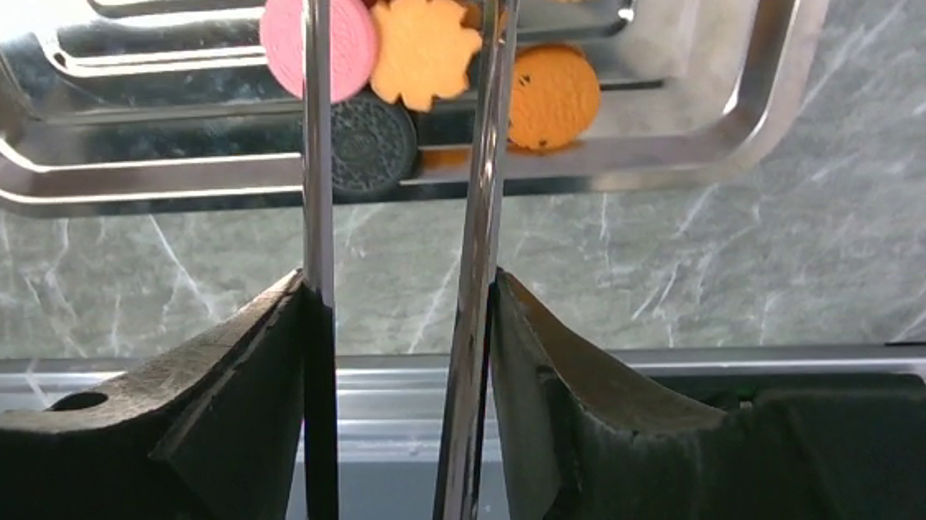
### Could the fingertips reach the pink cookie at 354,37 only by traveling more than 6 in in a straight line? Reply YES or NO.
NO

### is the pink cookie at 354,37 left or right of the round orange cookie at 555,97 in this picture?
Left

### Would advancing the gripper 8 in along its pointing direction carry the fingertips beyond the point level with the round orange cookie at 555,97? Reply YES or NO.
YES

